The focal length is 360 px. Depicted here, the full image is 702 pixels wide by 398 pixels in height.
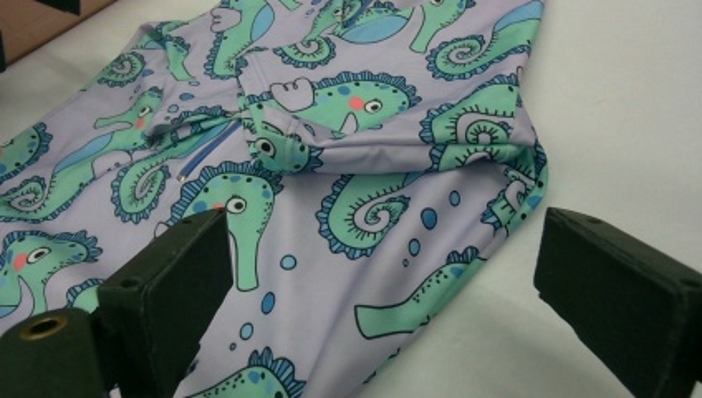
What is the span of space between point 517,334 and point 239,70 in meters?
0.184

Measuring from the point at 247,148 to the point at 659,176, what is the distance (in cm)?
17.3

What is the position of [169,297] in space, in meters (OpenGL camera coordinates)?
(-0.033, -0.018, -0.066)

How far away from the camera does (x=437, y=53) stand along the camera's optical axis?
19.7cm

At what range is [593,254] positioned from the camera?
2.85 inches

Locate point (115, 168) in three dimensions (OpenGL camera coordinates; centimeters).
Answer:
(-12.9, 1.7, -19.5)

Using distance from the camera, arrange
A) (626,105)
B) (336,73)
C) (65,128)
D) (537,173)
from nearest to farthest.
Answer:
(537,173) → (626,105) → (336,73) → (65,128)

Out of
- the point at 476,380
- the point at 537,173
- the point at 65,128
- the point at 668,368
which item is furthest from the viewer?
the point at 65,128

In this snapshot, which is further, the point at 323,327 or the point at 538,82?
the point at 538,82

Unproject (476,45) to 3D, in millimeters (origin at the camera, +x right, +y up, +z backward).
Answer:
(67, 82, -192)

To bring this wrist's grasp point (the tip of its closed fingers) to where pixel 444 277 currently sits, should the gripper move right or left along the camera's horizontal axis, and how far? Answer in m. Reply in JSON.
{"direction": "right", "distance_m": 0.024}

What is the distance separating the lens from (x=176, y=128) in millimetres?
199

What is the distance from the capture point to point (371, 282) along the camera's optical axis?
0.132 meters

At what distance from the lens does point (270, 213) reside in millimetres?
156

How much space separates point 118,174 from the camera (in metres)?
0.189

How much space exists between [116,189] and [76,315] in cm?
14.6

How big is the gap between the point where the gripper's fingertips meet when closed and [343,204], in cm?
4.6

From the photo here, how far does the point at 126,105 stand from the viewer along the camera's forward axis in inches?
9.39

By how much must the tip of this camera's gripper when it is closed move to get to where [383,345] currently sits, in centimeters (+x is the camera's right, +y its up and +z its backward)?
(0.2, -4.2, -0.5)

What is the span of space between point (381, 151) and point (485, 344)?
3.18 inches

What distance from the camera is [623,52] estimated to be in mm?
181

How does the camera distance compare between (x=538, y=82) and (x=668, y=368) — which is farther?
(x=538, y=82)

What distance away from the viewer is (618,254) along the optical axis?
68mm

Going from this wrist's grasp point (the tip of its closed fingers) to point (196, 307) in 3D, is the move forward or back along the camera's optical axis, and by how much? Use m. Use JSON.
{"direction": "back", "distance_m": 0.037}

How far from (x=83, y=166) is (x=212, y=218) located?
16.7 centimetres

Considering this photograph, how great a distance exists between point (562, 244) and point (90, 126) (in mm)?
268
